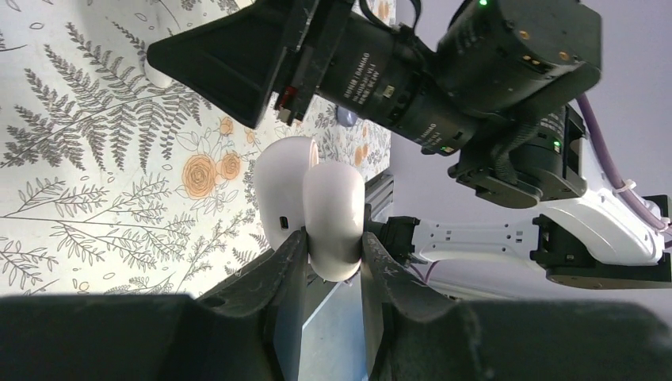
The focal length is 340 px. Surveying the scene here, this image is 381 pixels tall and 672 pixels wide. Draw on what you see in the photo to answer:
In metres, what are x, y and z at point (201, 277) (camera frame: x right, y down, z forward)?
(-0.129, 0.079, 0.322)

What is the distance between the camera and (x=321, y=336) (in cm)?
60.1

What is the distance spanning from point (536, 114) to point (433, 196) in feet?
2.408

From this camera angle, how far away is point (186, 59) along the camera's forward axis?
0.201 meters

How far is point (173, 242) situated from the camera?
28.7cm

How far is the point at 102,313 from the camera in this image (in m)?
0.033

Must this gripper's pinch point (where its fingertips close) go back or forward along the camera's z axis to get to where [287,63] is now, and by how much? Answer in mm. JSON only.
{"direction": "forward", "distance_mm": 47}

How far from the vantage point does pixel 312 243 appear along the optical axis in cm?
13.2

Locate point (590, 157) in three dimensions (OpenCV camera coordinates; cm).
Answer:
(19.5, -2.8, 26.0)

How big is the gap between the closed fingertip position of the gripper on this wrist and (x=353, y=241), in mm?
21

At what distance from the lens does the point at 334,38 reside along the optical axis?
0.186m

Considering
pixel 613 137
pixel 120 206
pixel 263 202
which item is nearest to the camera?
pixel 263 202

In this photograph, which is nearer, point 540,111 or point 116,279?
point 540,111

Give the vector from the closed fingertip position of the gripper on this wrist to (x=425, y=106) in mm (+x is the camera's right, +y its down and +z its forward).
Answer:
(57, -73, 62)

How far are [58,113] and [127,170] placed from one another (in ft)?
0.181

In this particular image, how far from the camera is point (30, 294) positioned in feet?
0.648

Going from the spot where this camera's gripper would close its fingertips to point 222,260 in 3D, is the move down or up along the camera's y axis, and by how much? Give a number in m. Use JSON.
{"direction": "down", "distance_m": 0.049}

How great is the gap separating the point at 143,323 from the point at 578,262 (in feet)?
1.516

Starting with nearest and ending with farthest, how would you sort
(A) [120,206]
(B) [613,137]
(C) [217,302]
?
1. (C) [217,302]
2. (A) [120,206]
3. (B) [613,137]

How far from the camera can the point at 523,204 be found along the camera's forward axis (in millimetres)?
246

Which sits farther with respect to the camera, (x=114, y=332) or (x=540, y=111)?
(x=540, y=111)

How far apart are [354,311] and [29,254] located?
644 millimetres

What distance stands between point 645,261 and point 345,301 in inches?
19.27

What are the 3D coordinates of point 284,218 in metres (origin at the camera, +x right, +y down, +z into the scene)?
(-0.021, 0.010, 0.139)

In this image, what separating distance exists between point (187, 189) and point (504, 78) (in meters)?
0.254

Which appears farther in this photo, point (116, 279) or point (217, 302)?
point (116, 279)

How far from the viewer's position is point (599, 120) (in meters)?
0.708
